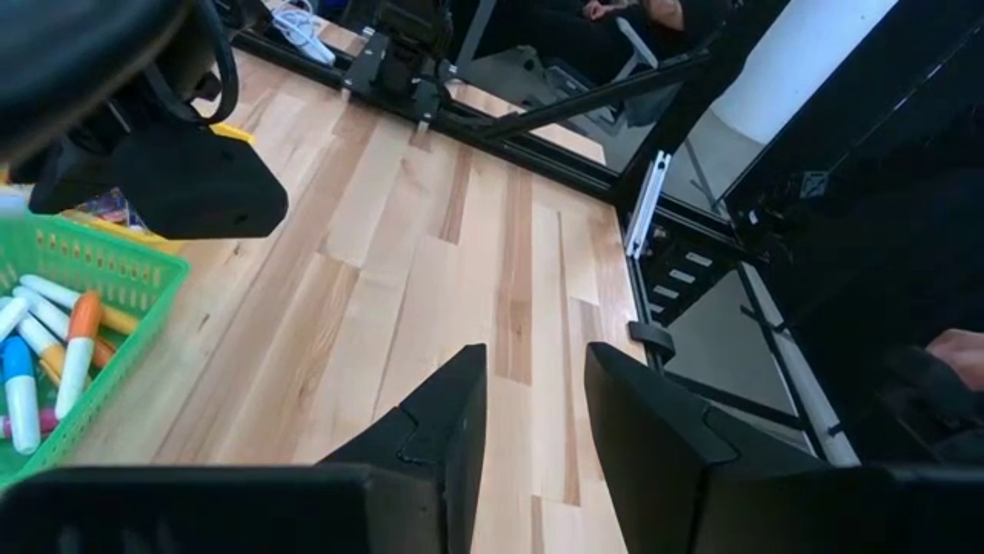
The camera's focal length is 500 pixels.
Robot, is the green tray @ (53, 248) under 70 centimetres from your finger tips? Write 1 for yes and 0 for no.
1
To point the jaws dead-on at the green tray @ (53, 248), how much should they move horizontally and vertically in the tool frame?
left: 29.8 centimetres, then down: 3.3 centimetres
